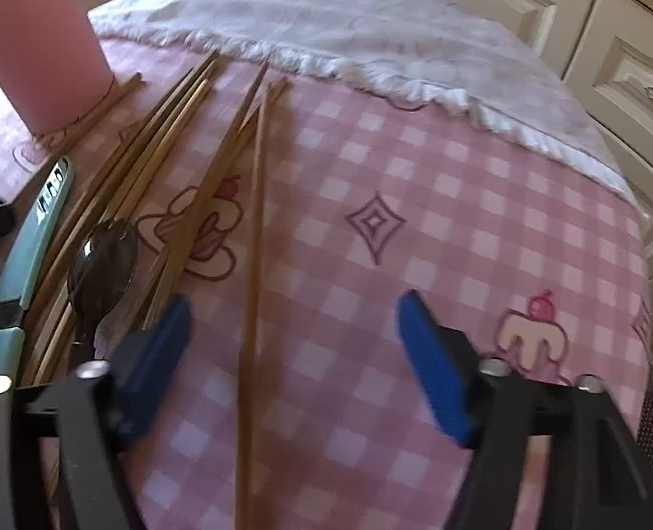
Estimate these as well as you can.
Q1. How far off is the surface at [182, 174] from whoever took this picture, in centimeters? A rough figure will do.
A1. 16 centimeters.

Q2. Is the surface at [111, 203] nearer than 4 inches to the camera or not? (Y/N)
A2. N.

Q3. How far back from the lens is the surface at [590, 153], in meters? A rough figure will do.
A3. 0.17 meters.

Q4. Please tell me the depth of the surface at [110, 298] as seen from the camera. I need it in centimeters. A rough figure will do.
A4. 13 centimeters.

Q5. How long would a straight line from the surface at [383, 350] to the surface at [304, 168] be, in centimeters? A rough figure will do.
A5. 9 centimeters.

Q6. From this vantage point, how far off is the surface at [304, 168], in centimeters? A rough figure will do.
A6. 17 centimeters.

